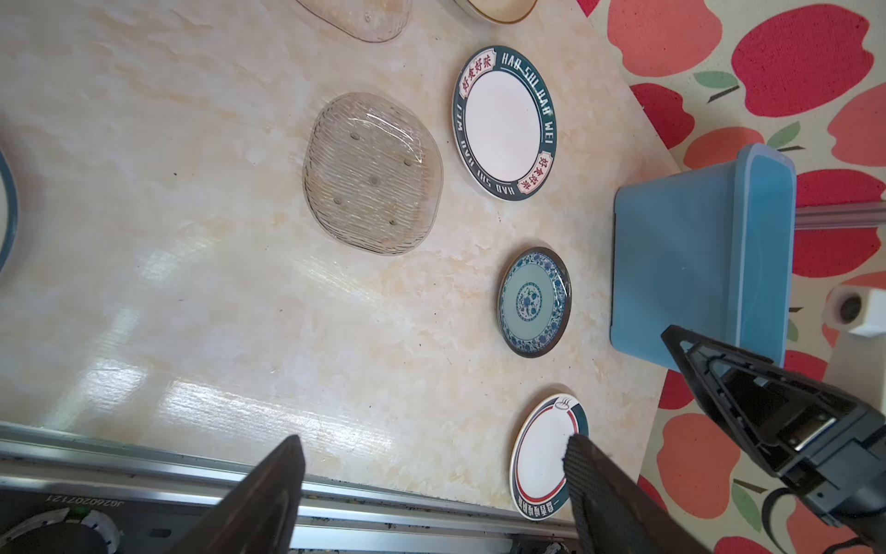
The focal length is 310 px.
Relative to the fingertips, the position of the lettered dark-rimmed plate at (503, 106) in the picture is higher.
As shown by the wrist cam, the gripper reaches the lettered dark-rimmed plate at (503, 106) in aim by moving up.
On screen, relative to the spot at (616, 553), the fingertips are higher.
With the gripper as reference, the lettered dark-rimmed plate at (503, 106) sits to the right.
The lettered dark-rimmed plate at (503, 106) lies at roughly 0.415 metres from the camera.
